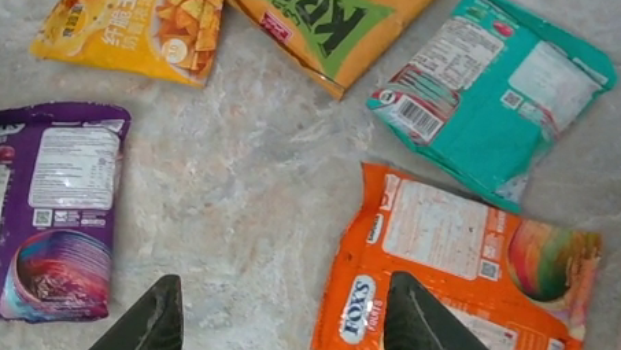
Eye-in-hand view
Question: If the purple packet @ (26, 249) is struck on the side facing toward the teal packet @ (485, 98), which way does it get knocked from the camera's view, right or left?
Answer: Left

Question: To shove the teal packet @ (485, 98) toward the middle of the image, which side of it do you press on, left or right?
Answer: Right

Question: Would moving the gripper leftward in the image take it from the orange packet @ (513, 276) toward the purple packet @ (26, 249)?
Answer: Yes

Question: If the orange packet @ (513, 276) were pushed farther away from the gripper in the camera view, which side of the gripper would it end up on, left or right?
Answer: Right

